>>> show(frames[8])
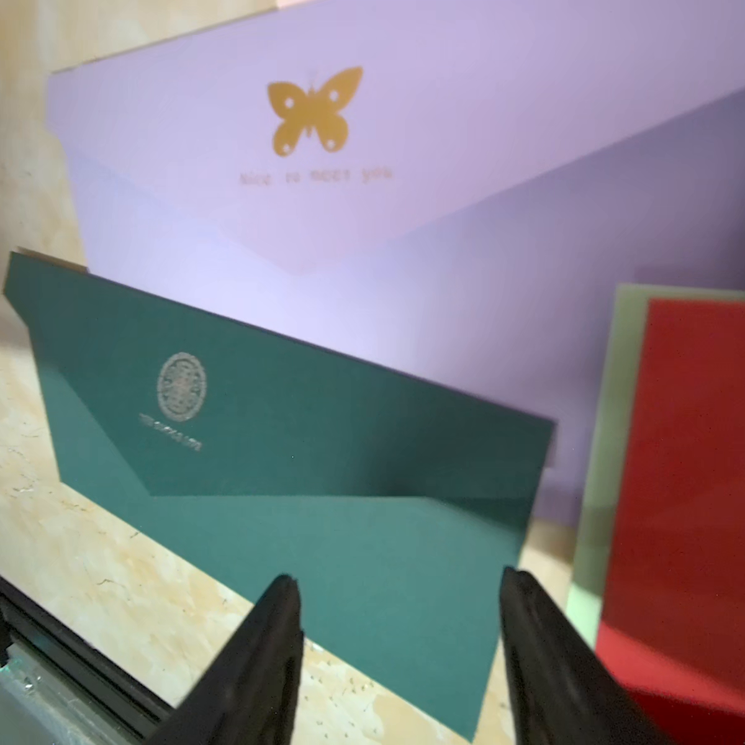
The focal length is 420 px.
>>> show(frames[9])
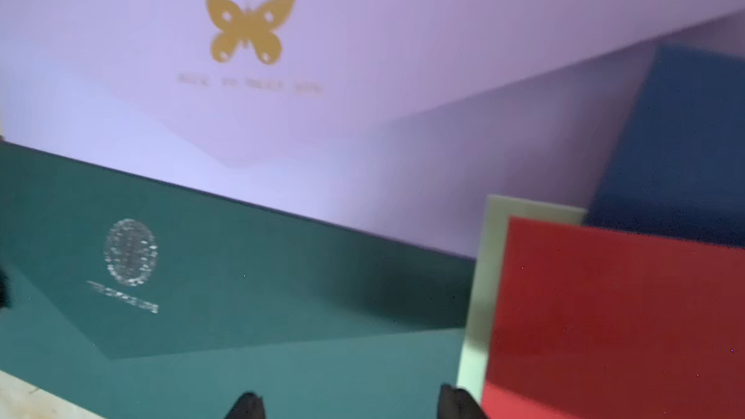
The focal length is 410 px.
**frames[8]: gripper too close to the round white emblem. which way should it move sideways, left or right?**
Right

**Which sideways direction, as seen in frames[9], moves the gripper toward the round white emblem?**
Left

